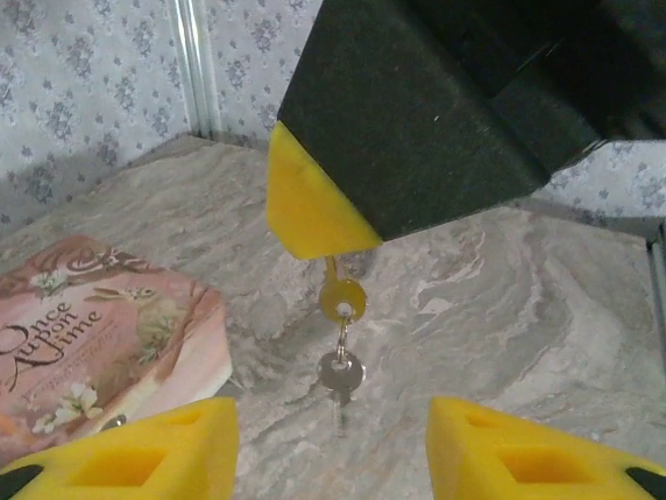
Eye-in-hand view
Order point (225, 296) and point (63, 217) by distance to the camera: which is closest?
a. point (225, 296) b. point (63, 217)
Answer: a
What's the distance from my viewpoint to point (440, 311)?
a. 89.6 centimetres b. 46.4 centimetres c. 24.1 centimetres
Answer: b
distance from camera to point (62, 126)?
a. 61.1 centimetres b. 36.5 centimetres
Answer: a
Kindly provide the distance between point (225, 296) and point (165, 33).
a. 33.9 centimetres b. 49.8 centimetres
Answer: b
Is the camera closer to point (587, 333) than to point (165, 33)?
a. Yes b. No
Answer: a
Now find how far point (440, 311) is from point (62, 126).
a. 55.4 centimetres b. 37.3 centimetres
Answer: a
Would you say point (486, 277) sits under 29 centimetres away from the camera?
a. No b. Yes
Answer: a
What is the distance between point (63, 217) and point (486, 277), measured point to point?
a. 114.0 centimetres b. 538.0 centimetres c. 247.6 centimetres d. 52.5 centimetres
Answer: d
